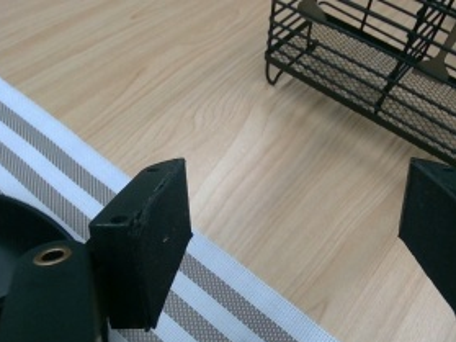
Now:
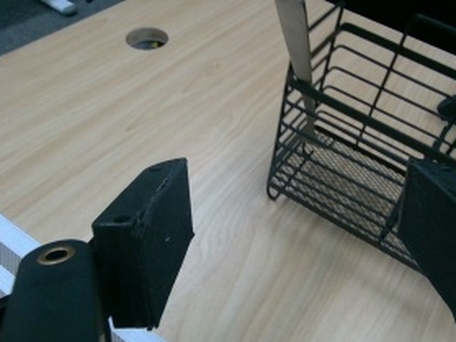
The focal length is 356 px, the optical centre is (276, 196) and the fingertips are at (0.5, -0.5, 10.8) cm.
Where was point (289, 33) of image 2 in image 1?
out of view
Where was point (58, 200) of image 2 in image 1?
[59, 72]
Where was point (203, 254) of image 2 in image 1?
[196, 126]
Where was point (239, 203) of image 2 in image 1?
[237, 85]
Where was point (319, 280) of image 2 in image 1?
[312, 156]
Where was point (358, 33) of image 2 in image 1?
out of view
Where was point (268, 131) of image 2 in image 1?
[266, 25]
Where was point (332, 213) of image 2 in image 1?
[339, 91]
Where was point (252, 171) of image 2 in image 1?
[253, 59]
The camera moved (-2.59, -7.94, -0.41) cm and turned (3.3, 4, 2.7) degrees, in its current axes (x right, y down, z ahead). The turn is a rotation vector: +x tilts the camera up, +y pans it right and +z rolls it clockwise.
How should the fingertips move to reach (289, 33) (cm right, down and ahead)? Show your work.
In image 1: out of view, so can't triangulate
Depth by eye ≈ 16.9 cm
Right of the camera = (x - centre x) · depth / focal length = (289 - 276) · 16.9 / 356 = 0.6 cm
Down from the camera = (y - centre y) · depth / focal length = (33 - 196) · 16.9 / 356 = -7.7 cm
Offset = (right, down, depth) - fingertips = (0.6, -7.7, 16.9) - (0.5, -0.5, 10.8) = (0.1, -7.2, 6.1) cm
Between the fingers? no
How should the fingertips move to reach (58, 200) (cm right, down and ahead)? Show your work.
In image 1: (59, 72)
Lens distortion: small
Corrected for the turn = (59, 72) rotated by (-3.3, -4, -2.7) degrees = (22, 101)
Shift in y = 101 - 200 = -99 px
Pixels from centre = 101 - 196 = -95 px
Depth = (focal length · move down - pixels from centre · move ahead) / shift = (356 · (-7.94) - (-95) · (-0.41)) / (-99) = (-2826.64 - 38.95) / (-99) = -2865.59 / (-99) = 28.9 cm
Right of the camera ≈ -17.9 cm
Down from the camera ≈ 0.3 cm
Offset = (right, down, depth) - fingertips = (-17.9, 0.3, 28.9) - (0.5, -0.5, 10.8) = (-18.4, 0.8, 18.1) cm
Between the fingers? no
